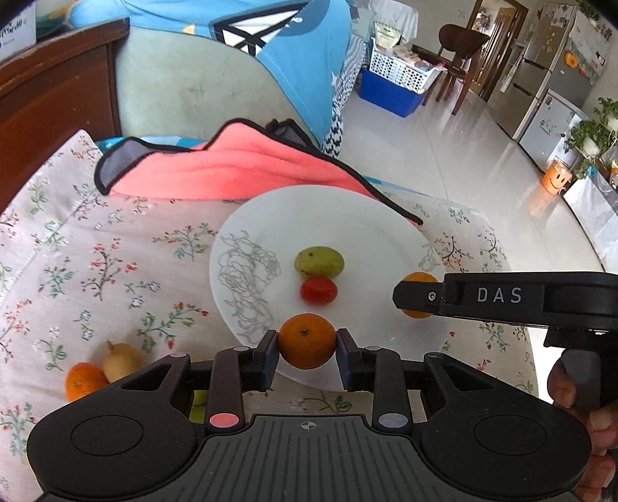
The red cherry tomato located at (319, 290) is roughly 3 centimeters across.
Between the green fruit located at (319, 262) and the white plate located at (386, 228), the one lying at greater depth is the white plate.
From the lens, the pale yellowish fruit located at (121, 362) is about 14 centimeters away.
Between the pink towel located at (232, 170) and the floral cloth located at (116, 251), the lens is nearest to the floral cloth.
